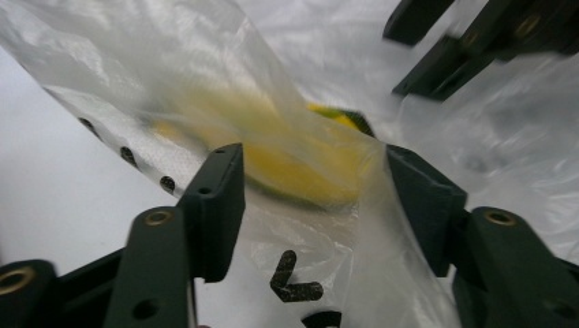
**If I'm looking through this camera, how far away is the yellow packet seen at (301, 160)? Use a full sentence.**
The depth of the yellow packet seen at (301, 160) is 134 mm.

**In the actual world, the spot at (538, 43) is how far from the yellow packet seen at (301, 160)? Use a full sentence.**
The real-world distance between the spot at (538, 43) and the yellow packet seen at (301, 160) is approximately 100 mm.

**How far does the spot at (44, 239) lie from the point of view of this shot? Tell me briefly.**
The spot at (44, 239) sits 153 mm from the camera.

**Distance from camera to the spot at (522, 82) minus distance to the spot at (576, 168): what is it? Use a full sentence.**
With the spot at (576, 168) set to zero depth, the spot at (522, 82) sits at 24 mm.

